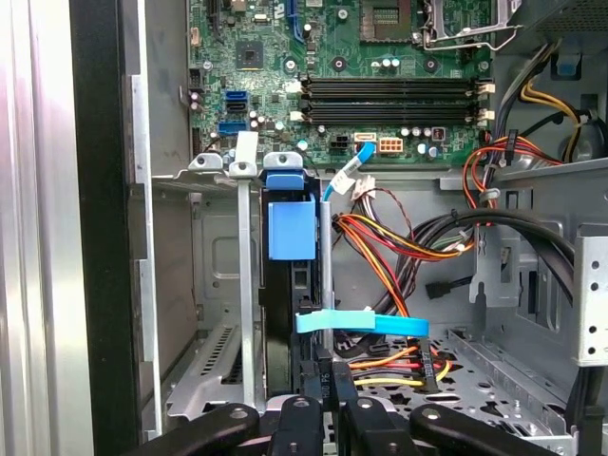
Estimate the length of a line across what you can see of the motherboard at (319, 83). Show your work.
Real size ≈ 23.6 cm
Endpoints: (189, 83), (486, 83)
Apparent size = 486 - 189 = 297 px
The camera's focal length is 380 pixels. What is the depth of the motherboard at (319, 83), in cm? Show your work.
Distance = focal length * real size / apparent size = 380 * 23.6 / 297 = 30.2 cm
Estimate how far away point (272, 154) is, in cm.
16.6
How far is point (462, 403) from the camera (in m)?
0.220
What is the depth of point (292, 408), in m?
0.110
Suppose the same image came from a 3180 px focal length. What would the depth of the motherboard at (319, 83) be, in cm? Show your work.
Distance = focal length * real size / apparent size = 3180 * 23.6 / 297 = 252.7 cm
